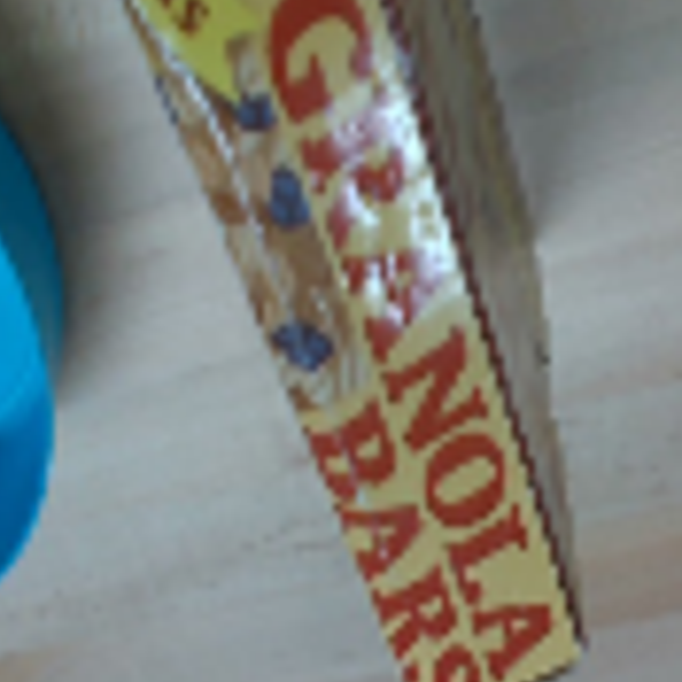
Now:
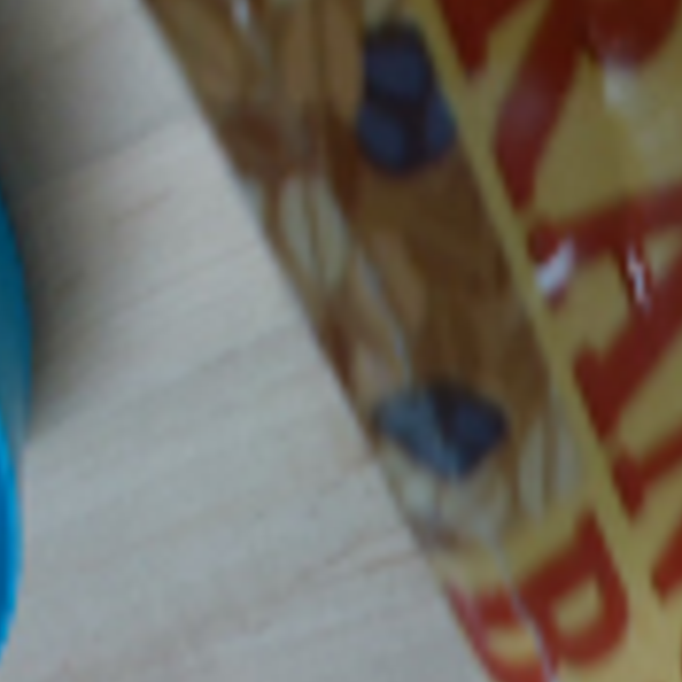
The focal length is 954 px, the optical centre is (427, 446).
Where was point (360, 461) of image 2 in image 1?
[293, 462]
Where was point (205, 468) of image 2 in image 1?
[181, 452]
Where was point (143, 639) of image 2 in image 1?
[122, 581]
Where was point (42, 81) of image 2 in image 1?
[95, 159]
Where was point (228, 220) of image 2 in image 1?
[213, 272]
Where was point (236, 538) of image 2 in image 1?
[199, 510]
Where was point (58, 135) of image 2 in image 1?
[101, 197]
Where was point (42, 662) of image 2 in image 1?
[43, 588]
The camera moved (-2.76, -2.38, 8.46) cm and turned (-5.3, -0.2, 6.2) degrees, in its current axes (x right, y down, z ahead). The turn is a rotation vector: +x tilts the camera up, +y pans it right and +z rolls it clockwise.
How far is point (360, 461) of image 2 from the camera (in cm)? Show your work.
Same point in image 1: (293, 462)
Lens distortion: small
Without the rotation = (293, 462) rotated by (5.3, 0.2, -6.2) degrees = (294, 388)
Disparity in y = 388 − 461 = -73 px
Pixels from centre = 388 − 446 = -58 px
Depth = (focal length × move down − pixels from centre × move ahead) ÷ disparity = (954 × (-2.38) − (-58) × 8.46) ÷ (-73) = (-2270.52 − (-490.68)) ÷ (-73) = -1779.84 ÷ (-73) = 24.4 cm
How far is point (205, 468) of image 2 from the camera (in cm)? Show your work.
Same point in image 1: (181, 452)
Lens distortion: small
Without the rotation = (181, 452) rotated by (5.3, 0.2, -6.2) degrees = (181, 390)
Disparity in y = 390 − 468 = -78 px
Pixels from centre = 390 − 446 = -56 px
Depth = (focal length × move down − pixels from centre × move ahead) ÷ disparity = (954 × (-2.38) − (-56) × 8.46) ÷ (-78) = (-2270.52 − (-473.76)) ÷ (-78) = -1796.76 ÷ (-78) = 23.0 cm
